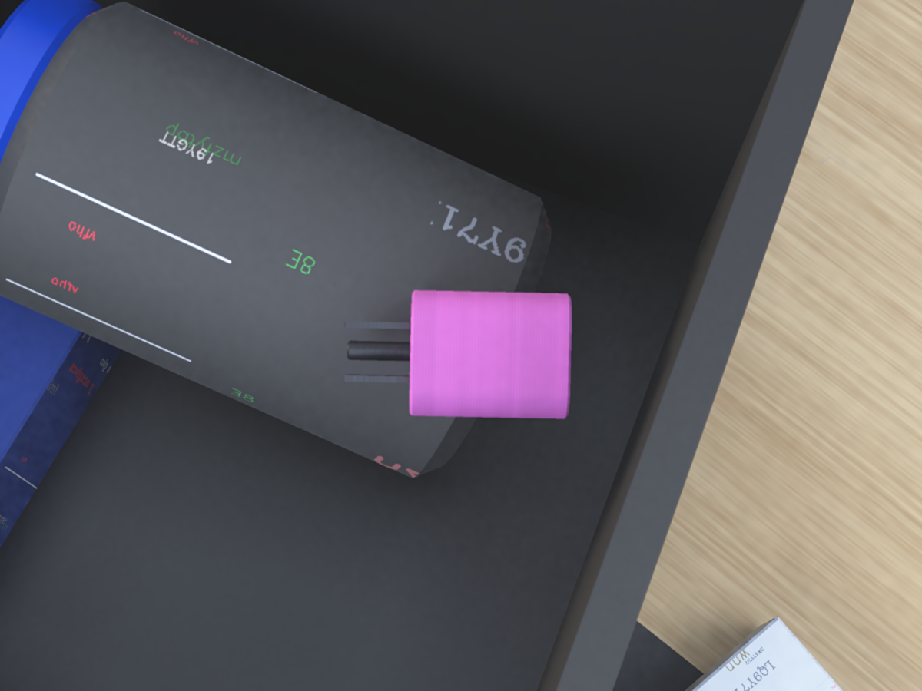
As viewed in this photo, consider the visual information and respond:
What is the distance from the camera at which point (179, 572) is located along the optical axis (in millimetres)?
438

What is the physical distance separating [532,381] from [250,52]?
19.1 centimetres

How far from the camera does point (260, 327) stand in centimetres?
36.1

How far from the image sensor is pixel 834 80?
48.9cm

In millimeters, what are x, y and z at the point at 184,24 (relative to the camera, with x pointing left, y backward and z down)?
(90, -462, -104)

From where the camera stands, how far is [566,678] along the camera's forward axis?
26.5cm

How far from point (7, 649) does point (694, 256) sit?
250mm

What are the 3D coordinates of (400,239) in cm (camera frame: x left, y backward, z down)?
(1.5, -36.1, -2.7)

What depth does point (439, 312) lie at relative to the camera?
0.326m

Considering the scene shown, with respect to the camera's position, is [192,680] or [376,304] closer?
[376,304]

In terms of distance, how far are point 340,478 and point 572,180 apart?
0.121m

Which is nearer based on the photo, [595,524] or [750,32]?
[750,32]

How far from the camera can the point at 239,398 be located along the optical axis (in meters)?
0.387

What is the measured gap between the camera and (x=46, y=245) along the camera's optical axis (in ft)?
1.171

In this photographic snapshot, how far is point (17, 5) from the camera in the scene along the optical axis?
47.5 cm

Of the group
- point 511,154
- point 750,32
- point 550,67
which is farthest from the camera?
point 511,154

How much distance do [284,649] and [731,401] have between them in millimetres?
161
